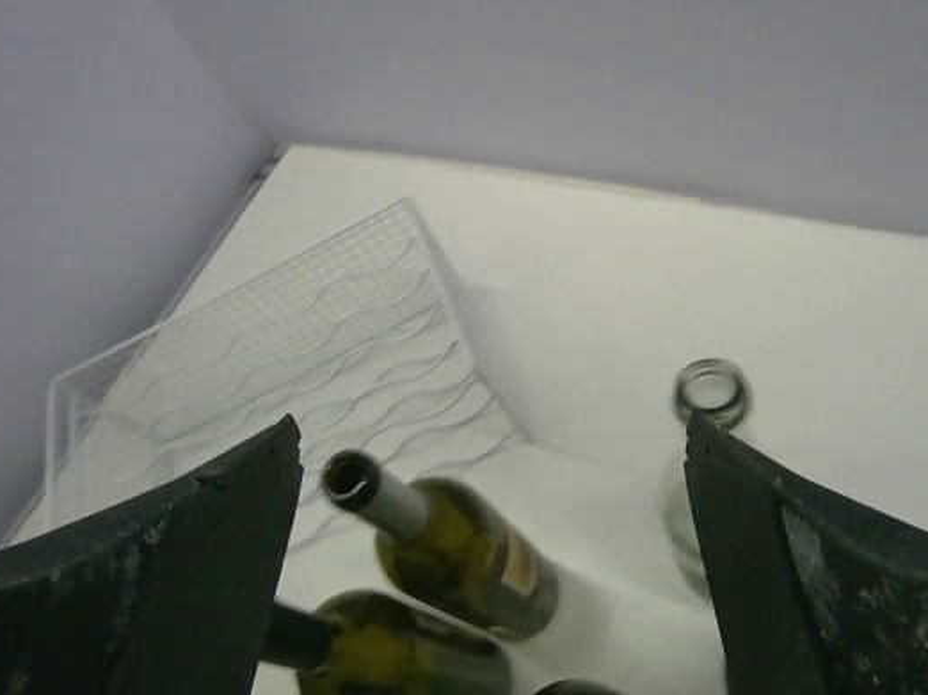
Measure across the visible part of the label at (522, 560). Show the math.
Real size ≈ 3.6 cm
Endpoints: (517, 593), (526, 538)
Size in the image = √((526 - 517)² + (593 - 538)²) = 56 px
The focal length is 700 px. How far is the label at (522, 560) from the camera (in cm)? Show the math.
Depth = focal length · real size / size in the image = 700 · 3.6 / 56 = 45.0 cm
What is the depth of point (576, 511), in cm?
58.8
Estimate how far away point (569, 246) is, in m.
0.732
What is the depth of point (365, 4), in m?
0.673
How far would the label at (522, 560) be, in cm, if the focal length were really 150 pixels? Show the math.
Depth = focal length · real size / size in the image = 150 · 3.6 / 56 = 9.6 cm
